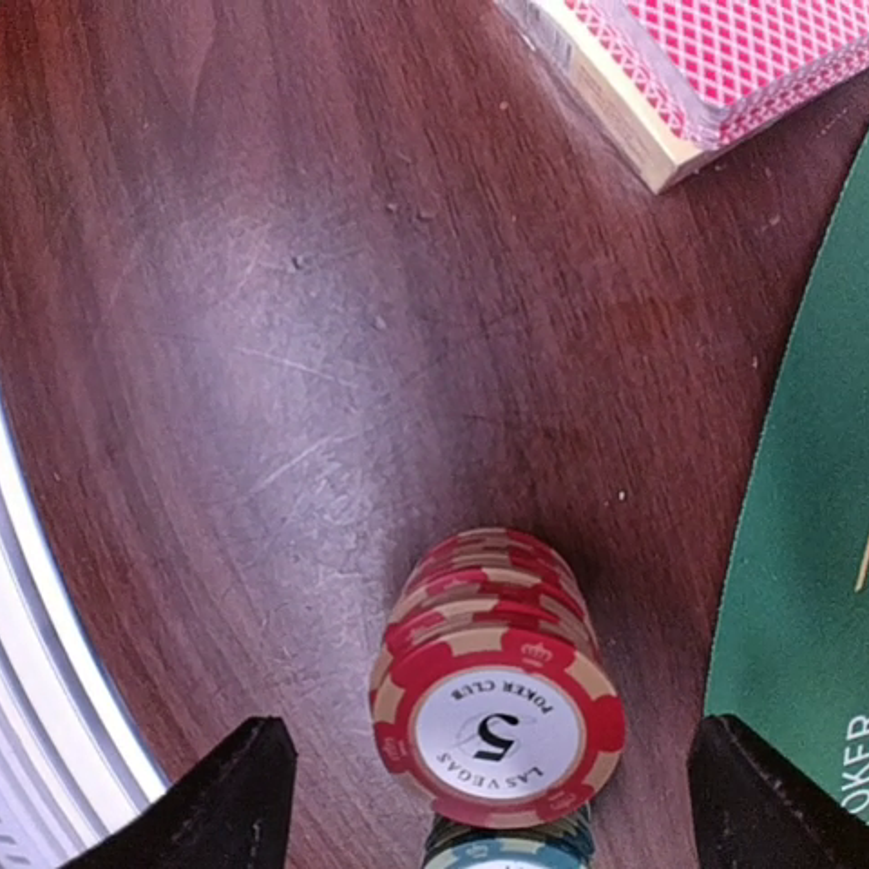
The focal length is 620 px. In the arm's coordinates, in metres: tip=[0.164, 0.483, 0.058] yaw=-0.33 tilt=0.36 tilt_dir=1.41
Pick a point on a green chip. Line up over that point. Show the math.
Green chip: at (509, 848)
Spot straight below the gripper: (491, 759)
Error right in the image ≈ 0.002 m
Error up in the image ≈ -0.033 m
Image right, in the arm's axes = (cos(yaw), sin(yaw)) = (cos(-0.33), sin(-0.33)) = (0.946, -0.324)
Image up, in the arm's axes = (-sin(yaw), cos(yaw)) = (0.324, 0.946)
Move = error right × image right + error up × image up = 0.002 × (0.946, -0.324) + (-0.033) × (0.324, 0.946) = (-0.009, -0.032) m
Target = tip + move = (0.164, 0.483) + (-0.009, -0.032) = (0.155, 0.451) m
Length of the move = √((-0.009)² + (-0.032)²) = 0.033 m
Lined up already (within 0.02 m)? 0.033 ≥ 0.02, so no
